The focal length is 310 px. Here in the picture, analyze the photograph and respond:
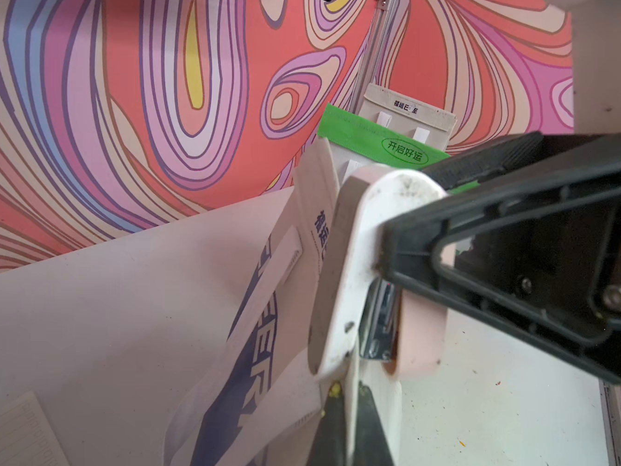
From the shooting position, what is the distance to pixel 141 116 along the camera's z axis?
0.472 metres

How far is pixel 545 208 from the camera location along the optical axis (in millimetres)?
78

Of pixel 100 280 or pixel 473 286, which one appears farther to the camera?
pixel 100 280

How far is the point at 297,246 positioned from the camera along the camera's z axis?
0.185 metres

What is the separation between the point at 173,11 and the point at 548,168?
0.508 m

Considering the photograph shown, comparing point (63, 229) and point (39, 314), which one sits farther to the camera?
point (63, 229)

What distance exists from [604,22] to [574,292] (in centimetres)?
9.1

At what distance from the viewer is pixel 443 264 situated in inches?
3.24

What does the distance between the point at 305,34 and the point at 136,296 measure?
527 millimetres

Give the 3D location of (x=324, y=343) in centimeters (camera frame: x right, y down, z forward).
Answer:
(0.5, 3.0, 9.2)

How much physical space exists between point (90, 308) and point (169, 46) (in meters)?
0.337

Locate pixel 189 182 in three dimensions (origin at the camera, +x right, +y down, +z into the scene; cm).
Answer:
(-21.1, -8.5, 57.9)

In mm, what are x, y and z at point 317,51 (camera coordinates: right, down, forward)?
(20, -363, 660)

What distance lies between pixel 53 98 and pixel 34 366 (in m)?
0.274

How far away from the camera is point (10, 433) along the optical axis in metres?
0.294

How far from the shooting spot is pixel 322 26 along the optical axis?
0.634 m

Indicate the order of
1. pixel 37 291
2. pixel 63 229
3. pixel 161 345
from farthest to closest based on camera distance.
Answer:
1. pixel 63 229
2. pixel 37 291
3. pixel 161 345

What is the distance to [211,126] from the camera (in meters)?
0.561

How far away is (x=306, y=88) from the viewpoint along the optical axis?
68.8 cm

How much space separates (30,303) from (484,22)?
863 mm

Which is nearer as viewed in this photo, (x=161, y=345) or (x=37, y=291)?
(x=161, y=345)

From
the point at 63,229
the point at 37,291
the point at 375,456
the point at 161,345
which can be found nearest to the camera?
the point at 375,456

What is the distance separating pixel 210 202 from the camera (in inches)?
25.02
